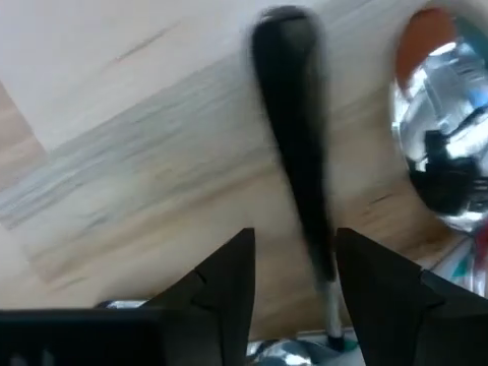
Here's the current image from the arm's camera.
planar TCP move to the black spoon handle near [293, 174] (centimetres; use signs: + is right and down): -0.2, -2.3
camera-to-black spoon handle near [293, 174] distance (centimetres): 10.5
